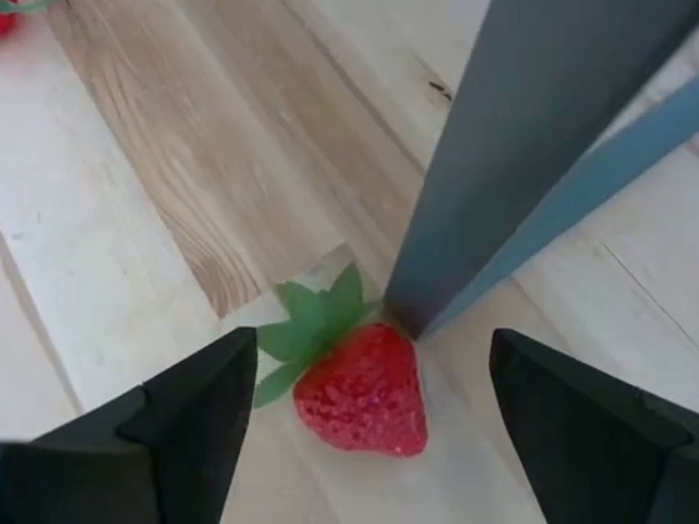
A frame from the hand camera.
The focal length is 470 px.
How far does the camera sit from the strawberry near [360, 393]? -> 110 mm
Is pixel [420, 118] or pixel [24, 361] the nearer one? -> pixel [24, 361]
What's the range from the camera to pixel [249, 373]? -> 96 mm
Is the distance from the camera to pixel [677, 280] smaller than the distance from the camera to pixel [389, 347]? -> no
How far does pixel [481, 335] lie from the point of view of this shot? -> 132 mm
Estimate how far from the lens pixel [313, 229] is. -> 139 mm
